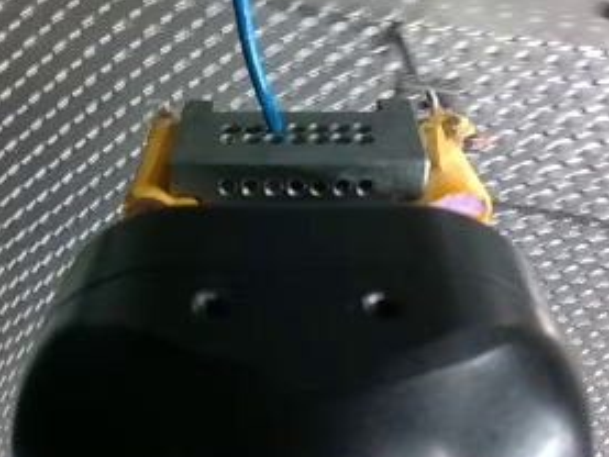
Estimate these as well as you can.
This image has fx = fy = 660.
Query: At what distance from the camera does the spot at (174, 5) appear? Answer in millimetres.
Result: Looks like 420 millimetres.
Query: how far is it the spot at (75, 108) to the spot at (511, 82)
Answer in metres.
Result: Around 0.300 metres, point to point.
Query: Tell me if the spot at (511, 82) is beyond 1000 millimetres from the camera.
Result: no
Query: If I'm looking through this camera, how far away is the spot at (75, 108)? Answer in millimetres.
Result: Approximately 460 millimetres.
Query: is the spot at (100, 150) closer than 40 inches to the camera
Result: yes
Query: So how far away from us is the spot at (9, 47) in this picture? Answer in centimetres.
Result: The spot at (9, 47) sits about 43.7 centimetres away.
